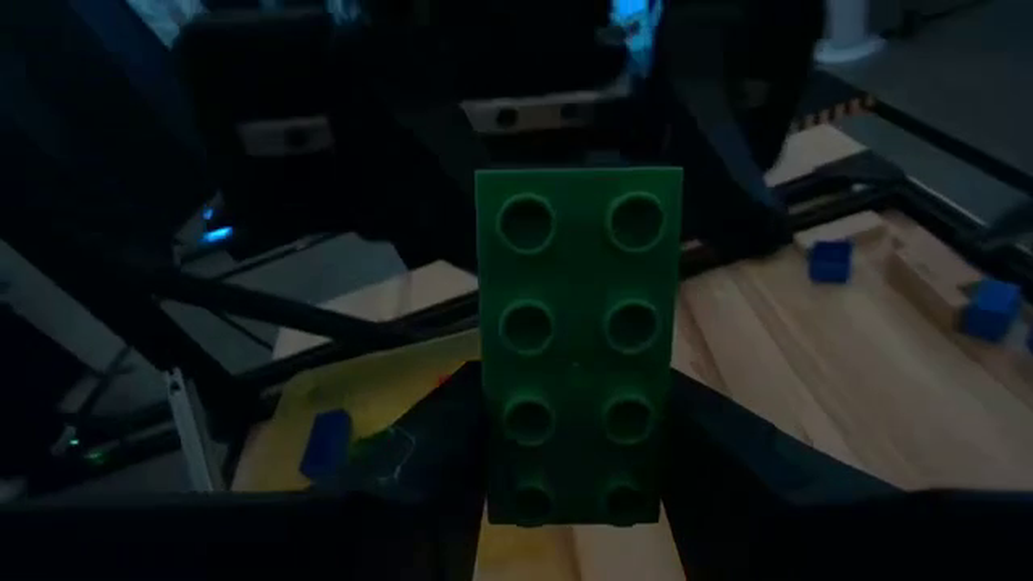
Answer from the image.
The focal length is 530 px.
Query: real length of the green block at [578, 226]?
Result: 6.4 cm.
